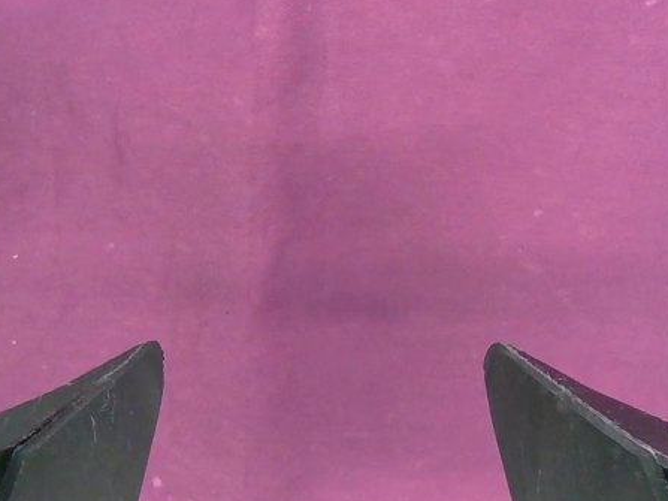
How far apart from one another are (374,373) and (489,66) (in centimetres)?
12.1

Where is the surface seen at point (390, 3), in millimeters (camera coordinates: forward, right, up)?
(209, 20, 86)

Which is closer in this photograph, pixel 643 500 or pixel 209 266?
pixel 643 500

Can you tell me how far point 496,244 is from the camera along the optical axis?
21.9cm

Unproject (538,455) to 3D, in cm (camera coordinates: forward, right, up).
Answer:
(11.1, 4.0, -4.0)

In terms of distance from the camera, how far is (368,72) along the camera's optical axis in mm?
213

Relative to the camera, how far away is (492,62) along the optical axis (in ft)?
0.69

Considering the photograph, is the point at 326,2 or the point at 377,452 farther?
the point at 377,452

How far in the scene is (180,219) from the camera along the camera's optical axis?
8.88 inches

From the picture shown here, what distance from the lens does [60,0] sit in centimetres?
21.5

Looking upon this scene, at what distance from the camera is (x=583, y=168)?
0.21 m

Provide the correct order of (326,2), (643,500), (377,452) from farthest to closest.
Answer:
(377,452), (326,2), (643,500)

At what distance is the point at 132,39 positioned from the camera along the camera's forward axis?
0.22m

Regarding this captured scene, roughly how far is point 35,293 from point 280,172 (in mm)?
112

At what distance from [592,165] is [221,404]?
0.17 metres

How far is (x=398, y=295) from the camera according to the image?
22.5cm

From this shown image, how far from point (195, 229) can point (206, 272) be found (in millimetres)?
17

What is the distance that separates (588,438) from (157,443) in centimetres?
19.6

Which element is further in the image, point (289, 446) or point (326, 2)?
point (289, 446)

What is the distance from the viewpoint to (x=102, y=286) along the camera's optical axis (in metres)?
0.23

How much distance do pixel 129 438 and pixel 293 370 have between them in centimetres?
11.5

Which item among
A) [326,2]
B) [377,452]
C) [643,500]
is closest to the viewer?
[643,500]

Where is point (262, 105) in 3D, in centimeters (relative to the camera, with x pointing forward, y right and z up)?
(21.6, -2.6, 5.2)
